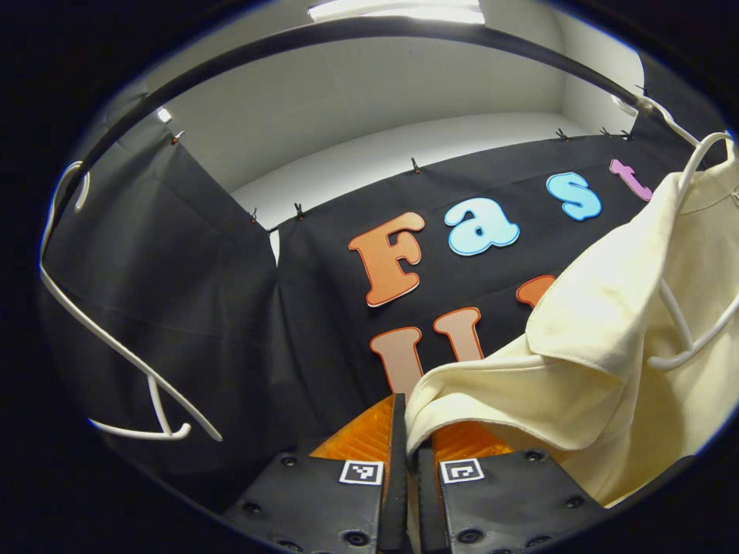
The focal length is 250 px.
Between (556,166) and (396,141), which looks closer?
(556,166)

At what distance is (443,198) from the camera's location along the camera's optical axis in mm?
808

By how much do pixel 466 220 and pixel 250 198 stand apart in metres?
1.42

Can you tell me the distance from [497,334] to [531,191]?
1.764ft

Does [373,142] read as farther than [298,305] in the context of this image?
Yes

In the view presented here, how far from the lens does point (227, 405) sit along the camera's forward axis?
425 millimetres

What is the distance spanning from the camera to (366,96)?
46.33 inches

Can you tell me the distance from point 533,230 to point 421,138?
3.691 feet

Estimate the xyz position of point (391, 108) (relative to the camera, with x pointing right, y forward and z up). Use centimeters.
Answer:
(8.9, 129.4, 129.7)

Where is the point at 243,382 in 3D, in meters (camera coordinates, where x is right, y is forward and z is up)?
(-0.338, 0.525, -0.300)

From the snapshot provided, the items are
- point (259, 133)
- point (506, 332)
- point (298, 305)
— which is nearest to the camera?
point (506, 332)

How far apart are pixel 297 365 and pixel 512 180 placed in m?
1.03

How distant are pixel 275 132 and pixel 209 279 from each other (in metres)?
1.32

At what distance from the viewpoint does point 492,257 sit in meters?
0.65

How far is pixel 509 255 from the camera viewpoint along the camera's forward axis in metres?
0.62

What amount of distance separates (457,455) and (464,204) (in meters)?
0.82

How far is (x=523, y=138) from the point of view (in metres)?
1.13

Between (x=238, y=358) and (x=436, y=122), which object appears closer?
(x=238, y=358)

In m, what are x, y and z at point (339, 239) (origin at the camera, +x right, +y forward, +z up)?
(-0.115, 0.926, 0.160)

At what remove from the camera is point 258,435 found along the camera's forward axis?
0.46 meters

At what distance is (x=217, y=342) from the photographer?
19.73 inches

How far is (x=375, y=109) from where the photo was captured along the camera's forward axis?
1288 mm

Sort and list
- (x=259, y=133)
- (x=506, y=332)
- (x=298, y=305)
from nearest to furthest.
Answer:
1. (x=506, y=332)
2. (x=298, y=305)
3. (x=259, y=133)
